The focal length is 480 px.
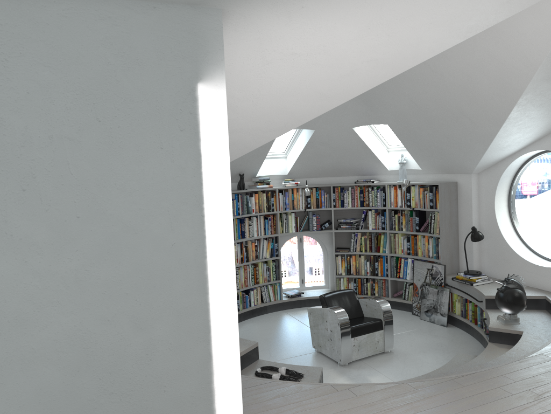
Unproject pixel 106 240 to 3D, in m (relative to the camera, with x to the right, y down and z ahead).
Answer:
(-0.86, 0.24, 2.42)

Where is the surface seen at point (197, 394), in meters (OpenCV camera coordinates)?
(-0.43, 1.12, 2.64)

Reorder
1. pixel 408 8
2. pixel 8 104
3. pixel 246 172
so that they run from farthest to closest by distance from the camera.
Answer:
pixel 246 172
pixel 408 8
pixel 8 104

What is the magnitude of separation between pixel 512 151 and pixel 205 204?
5018 mm

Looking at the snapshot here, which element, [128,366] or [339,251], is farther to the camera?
[339,251]

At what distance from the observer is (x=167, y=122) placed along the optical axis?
99.0 inches

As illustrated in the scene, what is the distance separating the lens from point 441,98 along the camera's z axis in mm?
5320

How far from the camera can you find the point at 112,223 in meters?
2.42

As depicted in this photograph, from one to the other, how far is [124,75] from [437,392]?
3079 mm

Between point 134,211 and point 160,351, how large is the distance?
759mm

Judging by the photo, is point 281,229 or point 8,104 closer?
point 8,104

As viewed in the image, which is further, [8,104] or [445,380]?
[445,380]

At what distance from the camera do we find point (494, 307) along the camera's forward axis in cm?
592

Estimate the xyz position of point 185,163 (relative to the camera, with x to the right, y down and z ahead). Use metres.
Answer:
(-0.48, -0.16, 2.56)

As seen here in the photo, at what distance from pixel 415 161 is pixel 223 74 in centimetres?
552

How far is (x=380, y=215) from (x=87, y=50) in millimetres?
6173

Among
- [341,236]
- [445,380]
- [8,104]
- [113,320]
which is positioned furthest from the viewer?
[341,236]

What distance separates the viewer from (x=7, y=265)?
88.3 inches

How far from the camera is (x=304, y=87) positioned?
358cm

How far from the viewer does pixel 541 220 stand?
23644mm

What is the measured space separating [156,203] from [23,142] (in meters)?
0.68

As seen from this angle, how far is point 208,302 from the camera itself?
2.64 m

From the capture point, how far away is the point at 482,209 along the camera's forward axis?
22.5 ft
